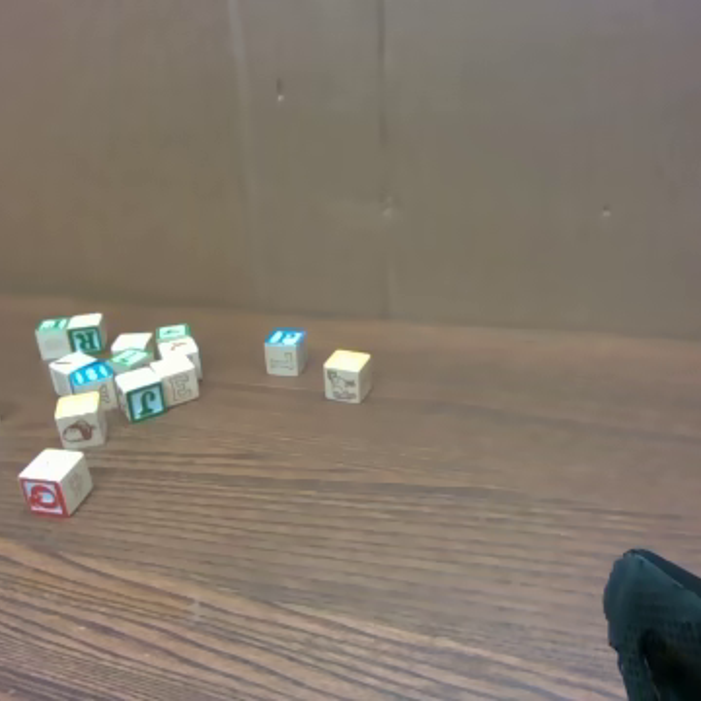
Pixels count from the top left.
Tell me the distance from the viewpoint to the white cube at <347, 367>. (in cm)
Answer: approx. 49.2cm
From the jaws, how far left or right is the white cube at <347, 367>, in cm?
Answer: right: 3.0cm
